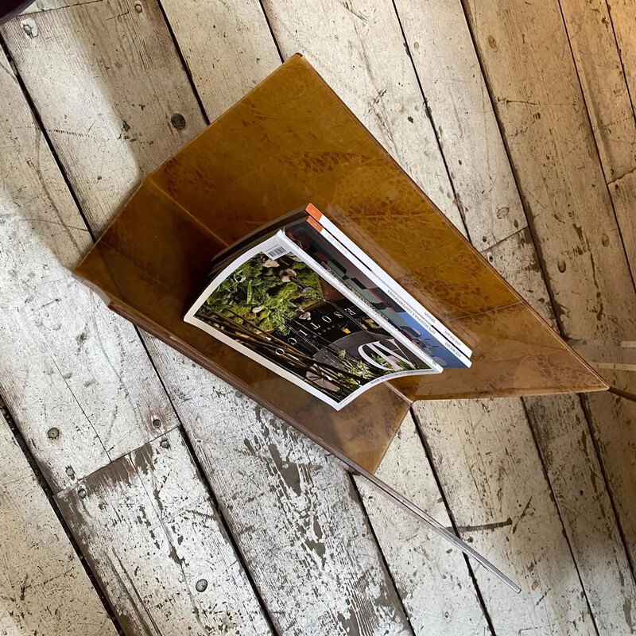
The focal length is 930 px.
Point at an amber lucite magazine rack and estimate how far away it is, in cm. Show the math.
Location: (373, 214)
Edges: (158, 170), (603, 389)
Size in pixels = sqrt((603 - 158)**2 + (389 - 170)**2) = 496 px
Physical size ~ 58.5 cm
Depth = focal length * physical size / size in pixels = 930 * 58.5 / 496 = 109.7 cm
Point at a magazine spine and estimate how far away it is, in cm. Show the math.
Location: (358, 302)
Edges: (277, 234), (440, 370)
Size in pixels = sqrt((440 - 277)**2 + (370 - 234)**2) = 212 px
Physical size ~ 23.8 cm
Depth = focal length * physical size / size in pixels = 930 * 23.8 / 212 = 104.4 cm
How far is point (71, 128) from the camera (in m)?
1.17
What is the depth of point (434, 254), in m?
1.04
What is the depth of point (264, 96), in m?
0.99
